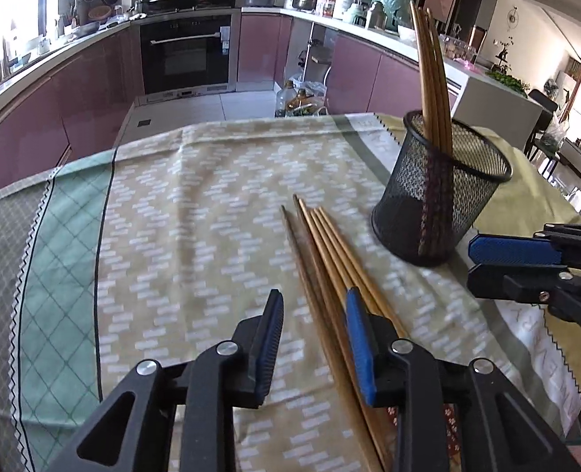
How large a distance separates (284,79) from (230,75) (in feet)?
1.646

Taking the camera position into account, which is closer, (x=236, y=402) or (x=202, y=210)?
(x=236, y=402)

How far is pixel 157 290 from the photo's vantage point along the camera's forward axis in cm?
16.6

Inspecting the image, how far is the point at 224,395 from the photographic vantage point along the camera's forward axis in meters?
0.064

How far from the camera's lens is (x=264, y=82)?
2.153 m

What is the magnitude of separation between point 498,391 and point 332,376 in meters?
0.106

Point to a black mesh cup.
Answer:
(440, 196)

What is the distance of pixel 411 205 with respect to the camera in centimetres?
17.7

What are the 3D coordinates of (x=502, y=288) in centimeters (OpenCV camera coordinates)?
(9.6, 2.5, 9.6)

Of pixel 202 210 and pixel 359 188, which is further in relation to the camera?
pixel 359 188

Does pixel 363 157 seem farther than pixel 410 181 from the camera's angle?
Yes

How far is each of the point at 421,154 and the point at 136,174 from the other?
25.2 centimetres

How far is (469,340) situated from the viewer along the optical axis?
157mm

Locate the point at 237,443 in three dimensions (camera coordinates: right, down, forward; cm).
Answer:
(-3.0, 10.9, 11.1)

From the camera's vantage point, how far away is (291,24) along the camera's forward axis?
5.203 ft

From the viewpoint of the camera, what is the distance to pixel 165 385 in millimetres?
69

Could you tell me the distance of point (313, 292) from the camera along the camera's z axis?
176 millimetres

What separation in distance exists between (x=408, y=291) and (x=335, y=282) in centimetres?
5.6
